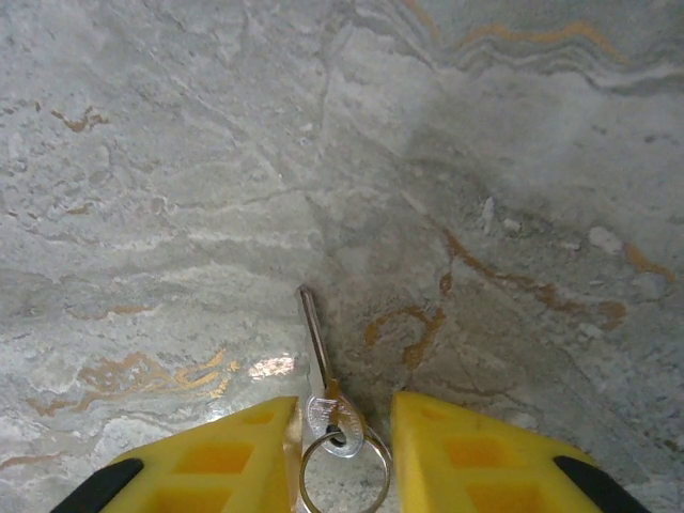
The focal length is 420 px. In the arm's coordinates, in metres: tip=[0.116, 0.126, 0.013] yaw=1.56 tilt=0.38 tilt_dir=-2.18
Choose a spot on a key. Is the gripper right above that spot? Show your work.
Key: pixel (331, 412)
Where the gripper would land: (348, 415)
Error right in the image ≈ -0.004 m
Error up in the image ≈ 0.000 m
Image right, in the arm's axes = (cos(yaw), sin(yaw)) = (cos(1.56), sin(1.56)) = (0.011, 1.000)
Image up, in the arm's axes = (-sin(yaw), cos(yaw)) = (-1.000, 0.011)
Move = error right × image right + error up × image up = -0.004 × (0.011, 1.000) + 0.000 × (-1.000, 0.011) = (0.000, -0.004) m
Goal = tip + move = (0.116, 0.126) + (0.000, -0.004) = (0.116, 0.122) m
Distance to move = √(0.000² + (-0.004)²) = 0.004 m
Lined up (within 0.02 m)? 0.004 < 0.02, so yes
